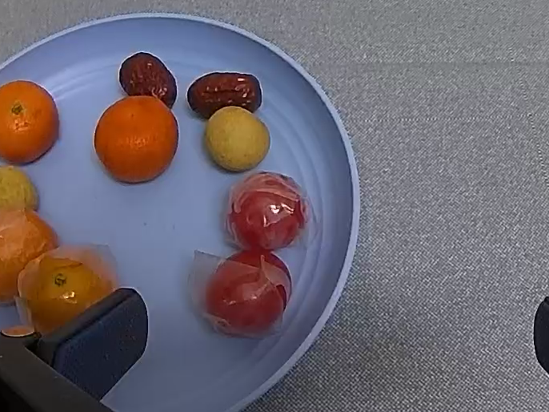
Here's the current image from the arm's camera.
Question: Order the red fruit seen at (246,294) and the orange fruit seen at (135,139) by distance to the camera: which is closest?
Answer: red fruit

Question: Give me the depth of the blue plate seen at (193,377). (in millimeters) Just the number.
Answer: 208

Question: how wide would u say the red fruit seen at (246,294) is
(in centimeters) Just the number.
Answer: 3.0

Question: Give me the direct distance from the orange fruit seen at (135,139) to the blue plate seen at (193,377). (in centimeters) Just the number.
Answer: 9.9

